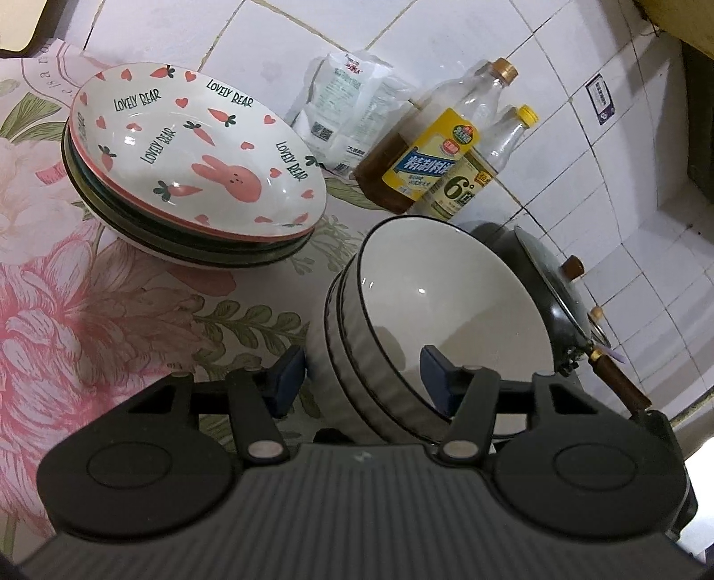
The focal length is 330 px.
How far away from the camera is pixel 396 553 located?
0.04 metres

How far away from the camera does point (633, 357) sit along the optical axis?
784 millimetres

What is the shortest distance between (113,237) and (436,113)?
0.36 m

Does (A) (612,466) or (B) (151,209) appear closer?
(A) (612,466)

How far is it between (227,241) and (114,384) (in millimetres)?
90

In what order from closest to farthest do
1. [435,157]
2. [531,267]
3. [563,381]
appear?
[563,381]
[435,157]
[531,267]

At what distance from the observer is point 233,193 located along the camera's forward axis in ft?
0.71

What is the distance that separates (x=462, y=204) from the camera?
474mm

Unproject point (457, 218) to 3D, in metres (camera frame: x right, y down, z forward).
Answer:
(0.184, -0.105, 0.602)

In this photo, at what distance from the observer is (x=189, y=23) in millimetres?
240

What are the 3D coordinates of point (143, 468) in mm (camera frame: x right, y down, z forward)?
(-42, 38, 46)

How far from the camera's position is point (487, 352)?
19.5 centimetres

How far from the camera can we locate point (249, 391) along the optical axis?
0.275ft

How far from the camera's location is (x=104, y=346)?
120 millimetres

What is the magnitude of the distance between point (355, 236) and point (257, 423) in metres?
0.29

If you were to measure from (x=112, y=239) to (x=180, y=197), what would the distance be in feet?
0.16

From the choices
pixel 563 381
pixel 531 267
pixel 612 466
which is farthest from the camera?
pixel 531 267

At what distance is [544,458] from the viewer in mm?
51

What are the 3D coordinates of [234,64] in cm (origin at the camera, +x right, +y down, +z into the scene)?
(-13.9, -23.4, 29.7)

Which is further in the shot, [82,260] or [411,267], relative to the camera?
[411,267]

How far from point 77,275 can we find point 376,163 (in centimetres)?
37.9

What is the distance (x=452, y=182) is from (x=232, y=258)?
0.38m

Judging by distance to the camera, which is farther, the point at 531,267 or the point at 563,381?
the point at 531,267
